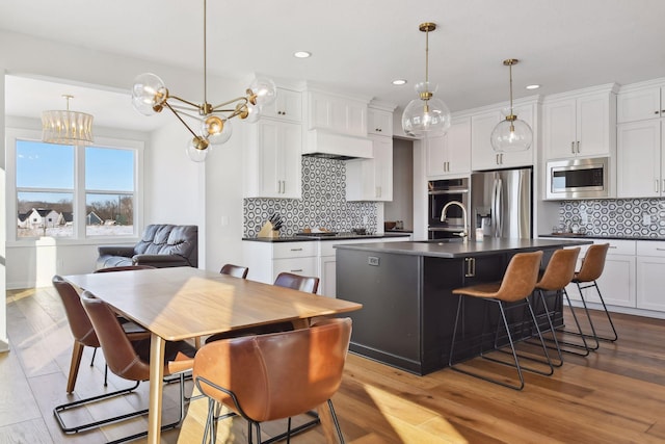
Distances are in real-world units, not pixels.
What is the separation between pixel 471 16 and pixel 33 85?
16.1ft

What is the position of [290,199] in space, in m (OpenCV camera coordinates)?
(-0.51, -0.28, 5.51)

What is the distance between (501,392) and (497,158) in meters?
3.93

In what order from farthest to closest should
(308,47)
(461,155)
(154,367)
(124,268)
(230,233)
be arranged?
1. (461,155)
2. (230,233)
3. (308,47)
4. (124,268)
5. (154,367)

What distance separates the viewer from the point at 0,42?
12.1 ft

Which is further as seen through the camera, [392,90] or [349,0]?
[392,90]

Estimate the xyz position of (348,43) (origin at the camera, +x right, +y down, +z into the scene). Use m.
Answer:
(0.14, -1.56, 3.99)

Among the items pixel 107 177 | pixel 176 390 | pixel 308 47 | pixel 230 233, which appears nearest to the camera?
pixel 176 390

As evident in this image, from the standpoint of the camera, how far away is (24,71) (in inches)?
149

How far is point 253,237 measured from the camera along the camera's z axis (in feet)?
16.9

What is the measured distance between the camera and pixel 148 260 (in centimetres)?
525

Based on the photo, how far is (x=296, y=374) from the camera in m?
1.48

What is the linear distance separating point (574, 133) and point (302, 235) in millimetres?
3474

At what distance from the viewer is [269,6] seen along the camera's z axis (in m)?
3.30

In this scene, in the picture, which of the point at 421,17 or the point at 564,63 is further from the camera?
the point at 564,63

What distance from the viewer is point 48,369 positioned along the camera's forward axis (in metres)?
3.24

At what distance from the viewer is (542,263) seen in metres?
4.28

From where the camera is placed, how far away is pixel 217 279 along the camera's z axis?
284cm

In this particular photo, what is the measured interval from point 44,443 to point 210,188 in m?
3.08

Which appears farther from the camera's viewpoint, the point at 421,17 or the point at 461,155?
the point at 461,155

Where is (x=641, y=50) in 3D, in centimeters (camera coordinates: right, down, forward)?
(282, -156, 417)

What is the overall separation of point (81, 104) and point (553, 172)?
6256 millimetres

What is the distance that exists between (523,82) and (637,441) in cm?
400
